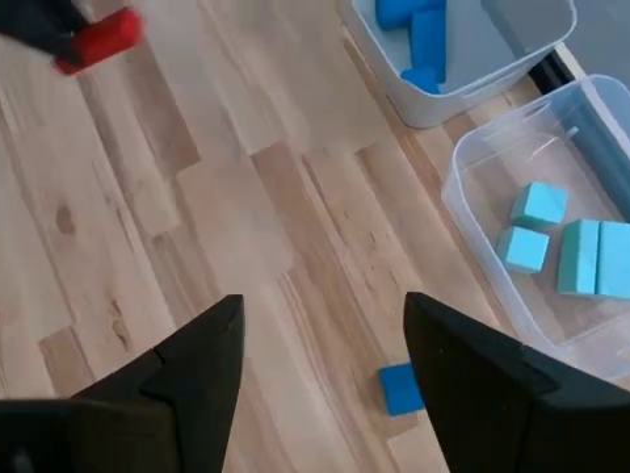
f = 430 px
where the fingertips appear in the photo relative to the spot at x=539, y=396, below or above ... above
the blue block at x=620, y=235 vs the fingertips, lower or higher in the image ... higher
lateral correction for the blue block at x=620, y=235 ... right
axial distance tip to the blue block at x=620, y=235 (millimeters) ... 225
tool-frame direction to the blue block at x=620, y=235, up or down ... down
